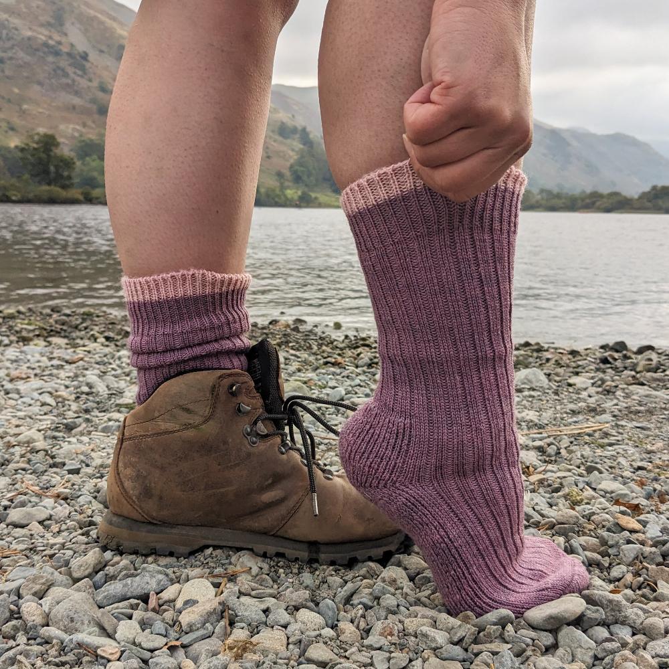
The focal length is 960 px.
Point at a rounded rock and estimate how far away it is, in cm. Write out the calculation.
Pixel: (554, 613)
Edge pixels: (525, 621), (585, 604)
Size in the image = √((585 − 525)² + (621 − 604)²) = 62 px
Actual size ≈ 4.5 cm
Distance from the camera = focal length × actual size ÷ size in the image = 960 × 4.5 ÷ 62 = 69.7 cm
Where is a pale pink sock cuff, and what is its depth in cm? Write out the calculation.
Pixel: (423, 207)
Edge pixels: (344, 211), (519, 202)
Size in the image = √((519 − 344)² + (211 − 202)²) = 175 px
Actual size ≈ 12.0 cm
Distance from the camera = focal length × actual size ÷ size in the image = 960 × 12.0 ÷ 175 = 65.8 cm
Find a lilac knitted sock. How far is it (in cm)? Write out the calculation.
Pixel: (449, 389)
Edge pixels: (406, 162), (483, 610)
Size in the image = √((483 − 406)² + (610 − 162)²) = 455 px
Actual size ≈ 33.2 cm
Distance from the camera = focal length × actual size ÷ size in the image = 960 × 33.2 ÷ 455 = 70.0 cm
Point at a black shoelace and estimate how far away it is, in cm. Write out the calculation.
Pixel: (305, 433)
Edge pixels: (289, 397), (317, 515)
Size in the image = √((317 − 289)² + (515 − 397)²) = 121 px
Actual size ≈ 10.3 cm
Distance from the camera = focal length × actual size ÷ size in the image = 960 × 10.3 ÷ 121 = 81.7 cm
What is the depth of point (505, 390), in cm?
71.0
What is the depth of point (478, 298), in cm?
67.6
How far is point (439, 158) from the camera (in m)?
0.586
